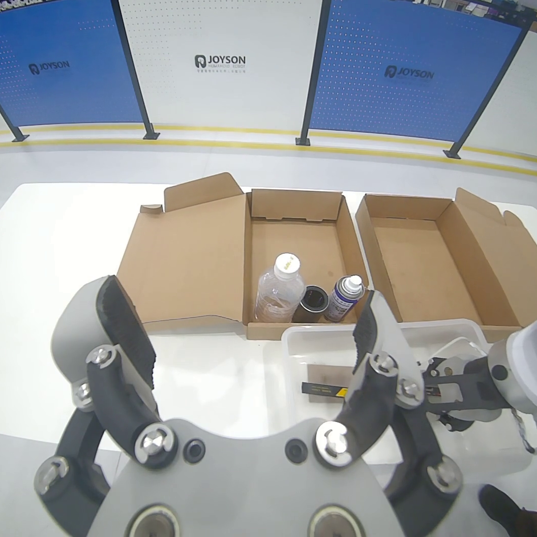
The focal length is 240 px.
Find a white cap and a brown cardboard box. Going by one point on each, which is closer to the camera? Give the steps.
White cap: at (287, 263), depth ~ 29.8 cm
Brown cardboard box: at (195, 260), depth ~ 47.6 cm
Depths: 29.8 < 47.6
Closer: white cap
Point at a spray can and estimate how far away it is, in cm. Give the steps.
Position in the image: (348, 291)
Edges: (333, 289), (353, 306)
Size in the image = sqrt((353 - 333)**2 + (306 - 289)**2) = 26 px
Physical size ~ 4.0 cm
Depth = focal length * physical size / size in the image = 240 * 4.0 / 26 = 36.9 cm
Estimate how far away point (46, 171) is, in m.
2.117
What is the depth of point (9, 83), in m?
1.990
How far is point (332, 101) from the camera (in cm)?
201.4
